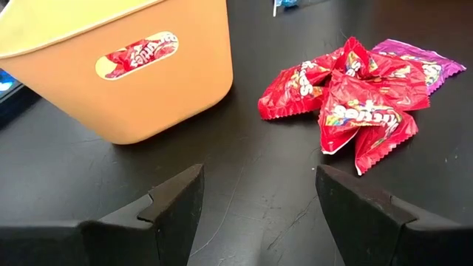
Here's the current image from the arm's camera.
Project the fingertip-to-purple packet vector onto the approach axis: how long is it?
5.2 inches.

Check whether the yellow bin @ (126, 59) lies right of the TCP. Write 1 for yes and 0 for no.
0

If the gripper were to line up with the purple packet, would it shift left or right?
Right.

